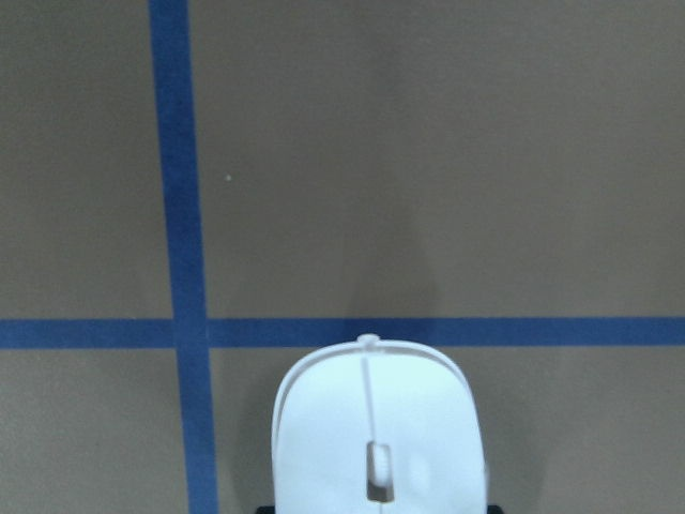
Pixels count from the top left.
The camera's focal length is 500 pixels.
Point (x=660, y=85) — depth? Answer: 13.5 centimetres.
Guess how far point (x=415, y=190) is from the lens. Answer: 14.2 centimetres.
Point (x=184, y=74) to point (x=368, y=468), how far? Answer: 11.5 centimetres.
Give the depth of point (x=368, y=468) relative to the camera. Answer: 13.2 centimetres.
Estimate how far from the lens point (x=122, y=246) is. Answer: 14.4 centimetres.
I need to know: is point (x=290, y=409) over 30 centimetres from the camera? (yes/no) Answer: No.
